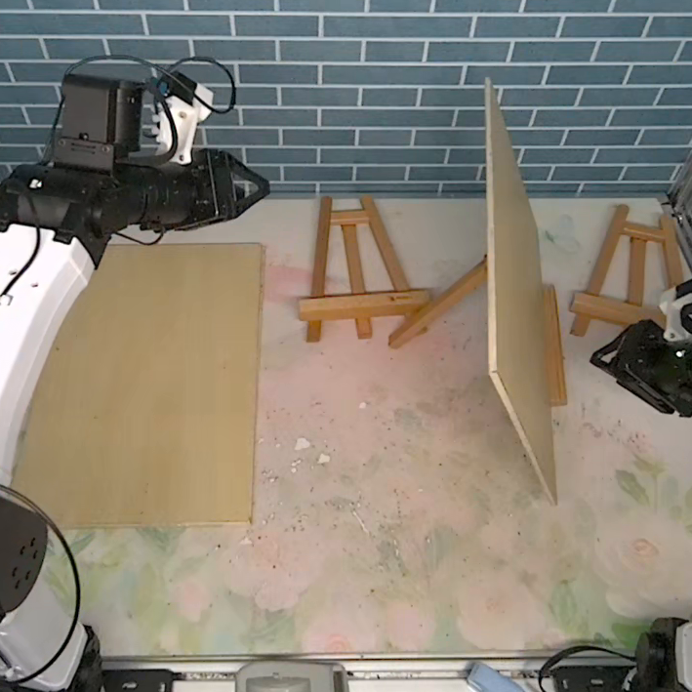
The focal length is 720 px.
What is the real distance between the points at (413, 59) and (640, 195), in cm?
51.4
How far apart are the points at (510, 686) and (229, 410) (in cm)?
46.0
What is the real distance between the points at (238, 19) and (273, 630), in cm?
78.4
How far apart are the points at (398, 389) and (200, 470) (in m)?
0.293
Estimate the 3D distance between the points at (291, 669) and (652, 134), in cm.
96.0
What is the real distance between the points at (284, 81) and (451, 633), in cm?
77.3
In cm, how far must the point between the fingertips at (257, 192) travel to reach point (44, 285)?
30.0
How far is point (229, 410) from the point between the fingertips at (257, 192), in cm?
35.7
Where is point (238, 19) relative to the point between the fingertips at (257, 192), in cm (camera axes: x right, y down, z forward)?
-4.7, -26.9, 25.6
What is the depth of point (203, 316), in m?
1.059
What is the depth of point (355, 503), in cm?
89.5
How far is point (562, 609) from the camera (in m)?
0.825
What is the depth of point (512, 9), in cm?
100.4
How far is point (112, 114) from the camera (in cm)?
58.2
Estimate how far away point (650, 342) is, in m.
0.776
